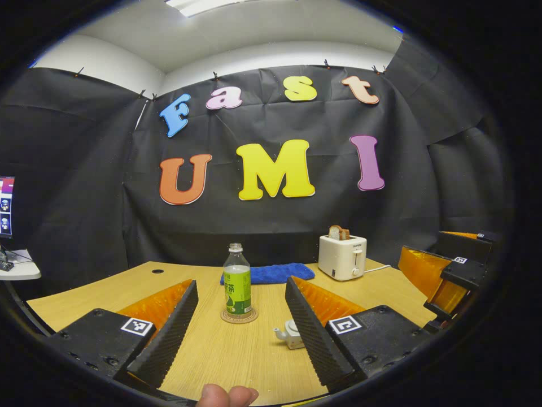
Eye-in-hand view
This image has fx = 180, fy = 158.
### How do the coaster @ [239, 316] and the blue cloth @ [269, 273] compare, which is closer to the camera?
the coaster

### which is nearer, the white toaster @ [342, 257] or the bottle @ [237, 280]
the bottle

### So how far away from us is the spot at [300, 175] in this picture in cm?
roughly 75.2 centimeters

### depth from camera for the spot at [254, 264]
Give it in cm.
roughly 71.3 centimeters

